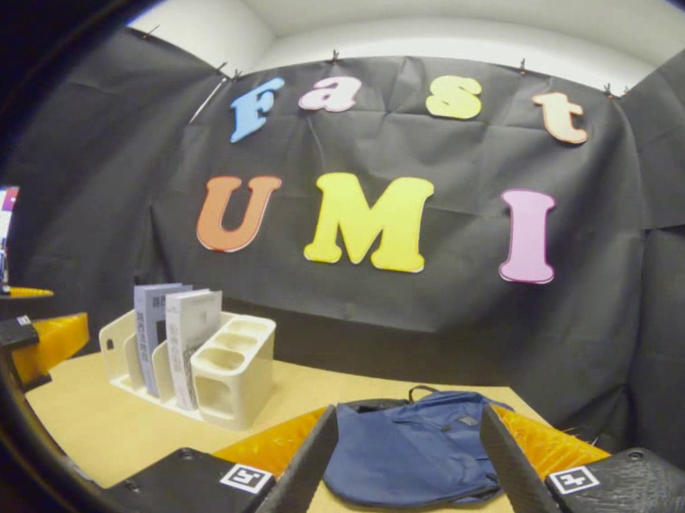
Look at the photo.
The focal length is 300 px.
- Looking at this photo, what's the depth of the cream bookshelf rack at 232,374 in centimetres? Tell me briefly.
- 39.2 cm from the camera.
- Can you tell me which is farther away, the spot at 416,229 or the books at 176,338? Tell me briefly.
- Farther: the spot at 416,229
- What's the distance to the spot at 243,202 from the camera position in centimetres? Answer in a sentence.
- It's about 98.7 cm away.
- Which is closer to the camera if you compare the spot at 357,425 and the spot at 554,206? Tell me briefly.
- the spot at 357,425
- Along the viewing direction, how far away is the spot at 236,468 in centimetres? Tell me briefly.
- Around 6.4 cm.
